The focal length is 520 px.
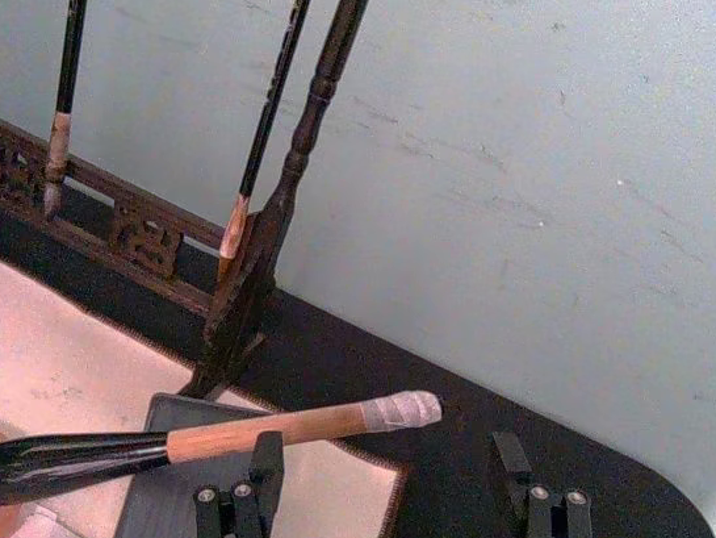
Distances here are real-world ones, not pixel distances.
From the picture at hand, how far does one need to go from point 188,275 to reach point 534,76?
1.090 feet

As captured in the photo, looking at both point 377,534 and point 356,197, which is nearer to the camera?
point 377,534

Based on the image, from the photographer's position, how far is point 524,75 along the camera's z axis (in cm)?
38.4

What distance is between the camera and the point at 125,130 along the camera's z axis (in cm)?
49.6

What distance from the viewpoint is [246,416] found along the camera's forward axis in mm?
259

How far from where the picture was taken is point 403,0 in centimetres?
39.1

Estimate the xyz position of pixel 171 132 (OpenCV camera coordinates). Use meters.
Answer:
(-0.172, -0.126, 0.482)

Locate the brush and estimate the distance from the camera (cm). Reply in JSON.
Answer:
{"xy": [210, 440], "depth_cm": 21.1}

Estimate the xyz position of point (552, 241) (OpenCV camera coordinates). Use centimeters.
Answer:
(15.7, -2.2, 41.7)

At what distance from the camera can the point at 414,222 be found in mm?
444

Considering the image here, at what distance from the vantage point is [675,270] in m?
0.398

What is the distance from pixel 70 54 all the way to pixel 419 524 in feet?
1.096

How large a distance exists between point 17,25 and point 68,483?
0.477 metres

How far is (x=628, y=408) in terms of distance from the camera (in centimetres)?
44.5

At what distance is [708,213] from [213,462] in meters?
0.381

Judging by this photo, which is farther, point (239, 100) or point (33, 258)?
point (239, 100)

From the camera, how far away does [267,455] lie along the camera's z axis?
15.0cm

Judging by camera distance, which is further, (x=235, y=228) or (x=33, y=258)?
(x=33, y=258)
